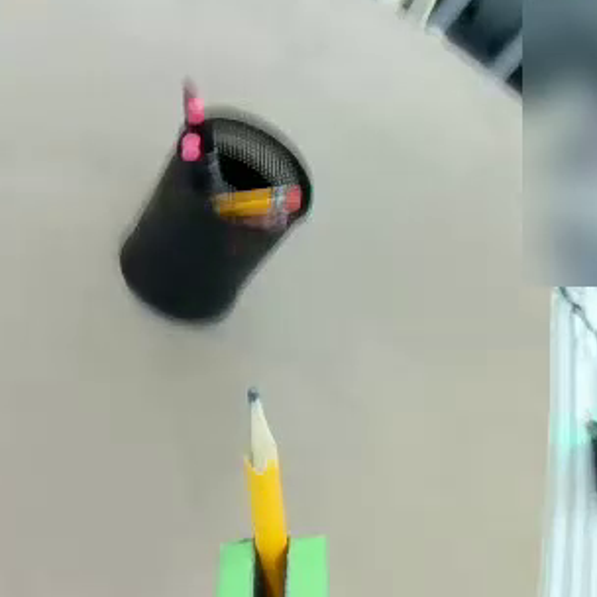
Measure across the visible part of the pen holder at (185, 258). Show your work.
Real span ≈ 12.7 cm
Edges: (141, 299), (275, 134)
Span in the image = √((275 - 141)² + (299 - 134)²) = 213 px
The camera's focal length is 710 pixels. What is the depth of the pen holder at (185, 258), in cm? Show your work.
Distance from the camera = focal length × real span / span in the image = 710 × 12.7 / 213 = 42.3 cm
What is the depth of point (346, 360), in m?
0.487
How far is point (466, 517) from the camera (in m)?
0.476
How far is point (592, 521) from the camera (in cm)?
74.3
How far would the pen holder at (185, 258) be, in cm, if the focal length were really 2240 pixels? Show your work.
Distance from the camera = focal length × real span / span in the image = 2240 × 12.7 / 213 = 133.6 cm
